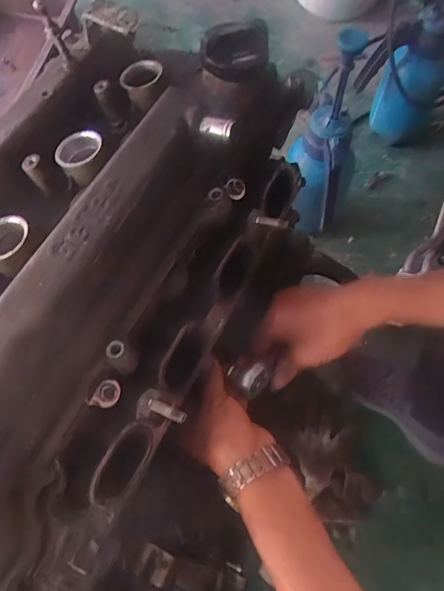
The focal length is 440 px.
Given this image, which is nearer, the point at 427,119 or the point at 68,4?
the point at 427,119

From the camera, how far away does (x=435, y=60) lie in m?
0.87

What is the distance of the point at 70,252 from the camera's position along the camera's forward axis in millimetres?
279

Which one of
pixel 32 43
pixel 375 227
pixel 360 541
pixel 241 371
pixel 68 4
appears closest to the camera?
pixel 241 371

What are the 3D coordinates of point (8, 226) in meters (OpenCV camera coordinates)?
(-0.144, -0.047, 0.308)

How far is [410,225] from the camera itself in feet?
3.10

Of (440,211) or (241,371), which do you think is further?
(440,211)

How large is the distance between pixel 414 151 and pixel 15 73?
101.5cm

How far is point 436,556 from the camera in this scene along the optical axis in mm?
673

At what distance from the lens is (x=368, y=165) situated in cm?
103.8

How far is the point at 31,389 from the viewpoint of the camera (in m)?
0.26

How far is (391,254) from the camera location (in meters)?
0.95

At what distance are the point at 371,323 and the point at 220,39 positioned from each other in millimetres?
255

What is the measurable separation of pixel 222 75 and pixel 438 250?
0.75 metres

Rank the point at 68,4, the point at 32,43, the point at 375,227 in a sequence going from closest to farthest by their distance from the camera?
the point at 375,227 < the point at 68,4 < the point at 32,43

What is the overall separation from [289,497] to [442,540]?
52.3cm

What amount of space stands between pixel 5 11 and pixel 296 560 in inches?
57.16

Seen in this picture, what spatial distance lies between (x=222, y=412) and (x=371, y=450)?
49.6cm

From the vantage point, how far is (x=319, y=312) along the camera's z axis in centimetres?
39.4

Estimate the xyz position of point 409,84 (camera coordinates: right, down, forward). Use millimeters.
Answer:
(380, -428, 896)

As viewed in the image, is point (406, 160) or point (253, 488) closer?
point (253, 488)

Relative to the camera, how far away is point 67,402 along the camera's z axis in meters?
0.27

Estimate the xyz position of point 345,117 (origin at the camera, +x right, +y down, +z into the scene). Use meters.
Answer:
(0.209, -0.298, 0.745)
